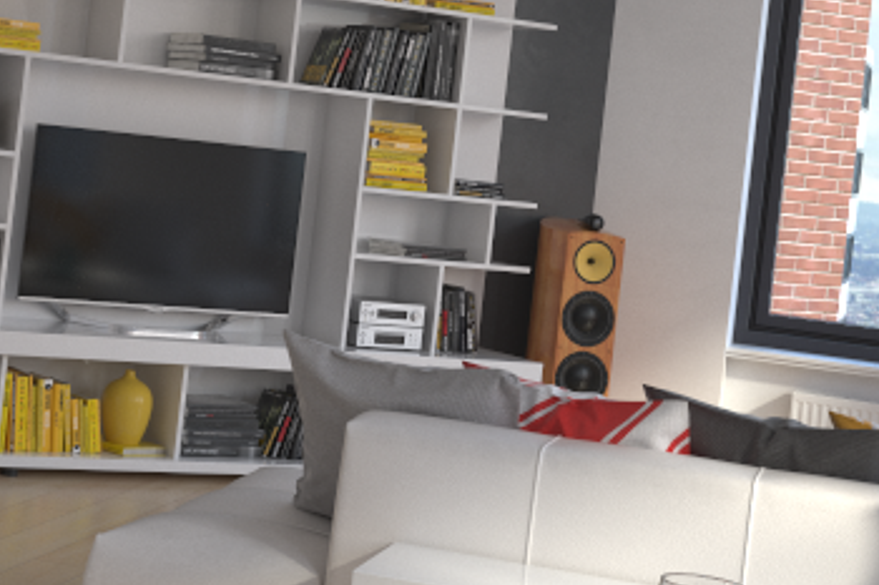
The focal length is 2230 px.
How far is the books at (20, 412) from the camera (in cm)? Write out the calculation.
Edges: (20, 371), (23, 453)
Physical size ≈ 28.6 cm
Apparent size = √((23 − 20)² + (453 − 371)²) = 82 px
Distance = focal length × physical size / apparent size = 2230 × 28.6 / 82 = 777.8 cm
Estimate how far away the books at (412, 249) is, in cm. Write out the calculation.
Edges: (358, 244), (467, 257)
Physical size ≈ 42.2 cm
Apparent size = √((467 − 358)² + (257 − 244)²) = 110 px
Distance = focal length × physical size / apparent size = 2230 × 42.2 / 110 = 855.5 cm
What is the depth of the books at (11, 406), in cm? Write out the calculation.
Edges: (12, 371), (9, 453)
Physical size ≈ 28.6 cm
Apparent size = √((12 − 9)² + (453 − 371)²) = 82 px
Distance = focal length × physical size / apparent size = 2230 × 28.6 / 82 = 777.8 cm
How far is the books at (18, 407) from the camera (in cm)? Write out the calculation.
Edges: (21, 371), (20, 453)
Physical size ≈ 28.8 cm
Apparent size = √((21 − 20)² + (453 − 371)²) = 82 px
Distance = focal length × physical size / apparent size = 2230 × 28.8 / 82 = 783.2 cm
